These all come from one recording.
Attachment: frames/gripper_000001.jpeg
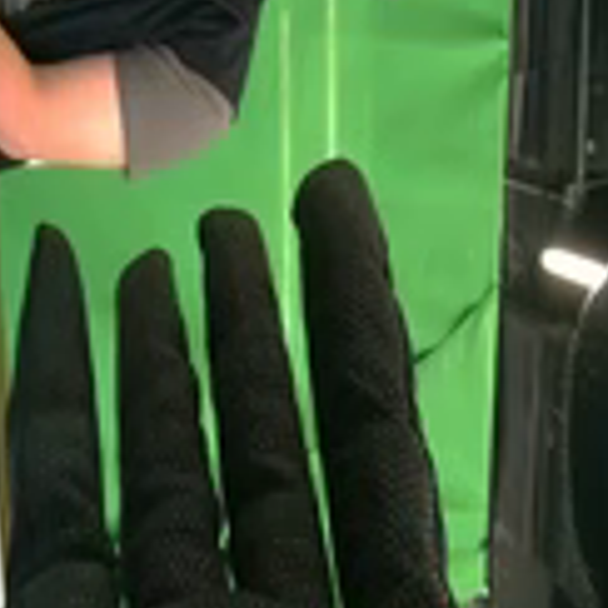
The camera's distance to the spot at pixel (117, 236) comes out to 140cm.
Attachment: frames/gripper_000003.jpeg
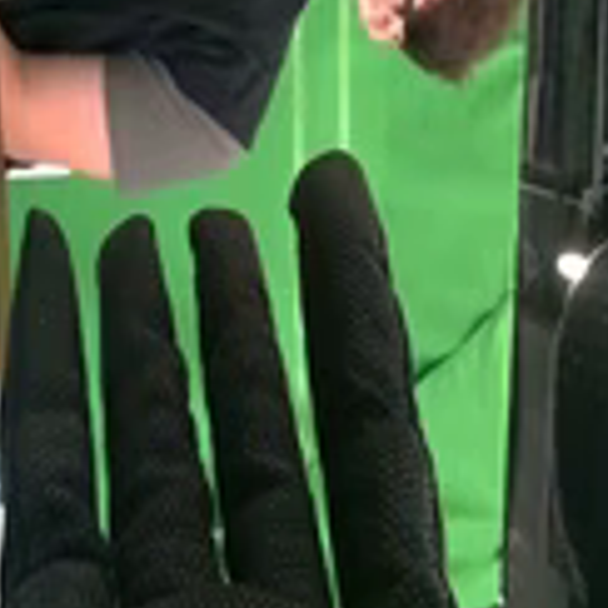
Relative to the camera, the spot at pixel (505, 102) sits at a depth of 157cm.
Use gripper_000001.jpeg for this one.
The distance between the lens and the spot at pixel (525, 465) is 282cm.
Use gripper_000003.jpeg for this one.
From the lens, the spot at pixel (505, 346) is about 162cm away.
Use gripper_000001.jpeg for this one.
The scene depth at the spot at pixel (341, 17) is 151cm.
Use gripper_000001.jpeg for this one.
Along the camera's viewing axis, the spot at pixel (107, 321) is 141cm out.
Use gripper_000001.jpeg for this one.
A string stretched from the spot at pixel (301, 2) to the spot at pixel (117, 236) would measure 58cm.
